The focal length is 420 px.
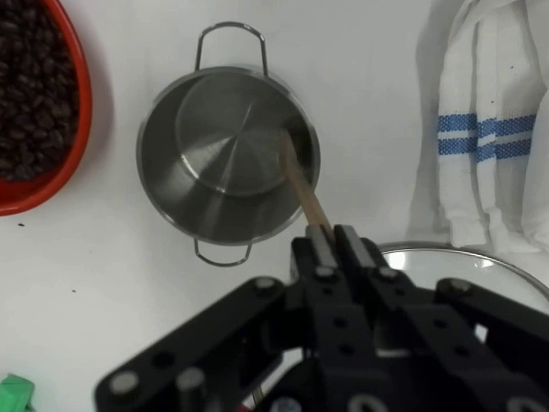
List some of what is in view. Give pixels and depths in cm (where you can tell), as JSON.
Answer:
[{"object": "spoon", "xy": [307, 198]}, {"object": "silver pot", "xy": [212, 220], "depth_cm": 25.1}]

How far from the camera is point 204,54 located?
0.844ft

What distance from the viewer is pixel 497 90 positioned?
246 mm

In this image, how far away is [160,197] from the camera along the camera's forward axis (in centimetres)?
23.1

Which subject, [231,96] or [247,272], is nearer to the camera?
[231,96]

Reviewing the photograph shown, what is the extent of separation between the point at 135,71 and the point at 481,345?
24.6 centimetres

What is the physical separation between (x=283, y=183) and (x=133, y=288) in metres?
0.156

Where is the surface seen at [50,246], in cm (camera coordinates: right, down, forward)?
(-17.9, 3.2, 32.5)

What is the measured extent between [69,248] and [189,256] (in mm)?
97

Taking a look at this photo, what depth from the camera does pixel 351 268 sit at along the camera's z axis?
0.143 metres

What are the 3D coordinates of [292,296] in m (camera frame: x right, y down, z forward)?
(0.005, 0.026, 0.124)

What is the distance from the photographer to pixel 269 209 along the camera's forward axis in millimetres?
262

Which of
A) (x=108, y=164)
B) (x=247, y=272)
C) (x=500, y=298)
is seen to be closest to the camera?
(x=500, y=298)

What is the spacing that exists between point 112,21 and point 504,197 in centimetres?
26.4

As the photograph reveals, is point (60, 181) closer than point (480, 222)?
Yes

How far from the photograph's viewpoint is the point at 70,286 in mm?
339

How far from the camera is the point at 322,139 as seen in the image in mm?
274

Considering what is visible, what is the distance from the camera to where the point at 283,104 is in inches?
10.06
